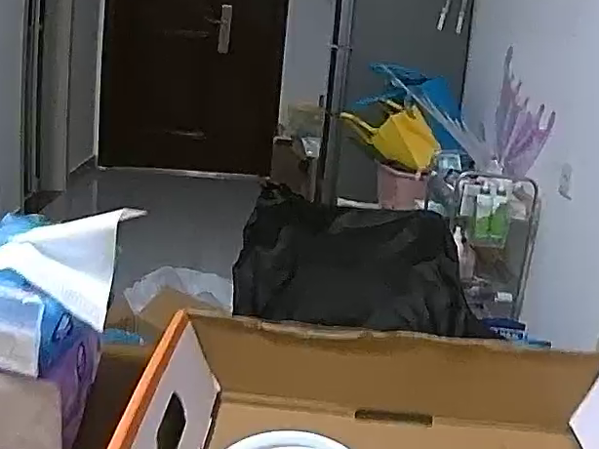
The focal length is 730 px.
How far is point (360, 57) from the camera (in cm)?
284.5
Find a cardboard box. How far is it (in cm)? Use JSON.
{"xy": [563, 442], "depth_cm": 52.0}
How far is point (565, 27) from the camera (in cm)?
184.8
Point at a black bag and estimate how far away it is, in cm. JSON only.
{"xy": [313, 262], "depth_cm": 156.1}
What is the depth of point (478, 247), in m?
2.014
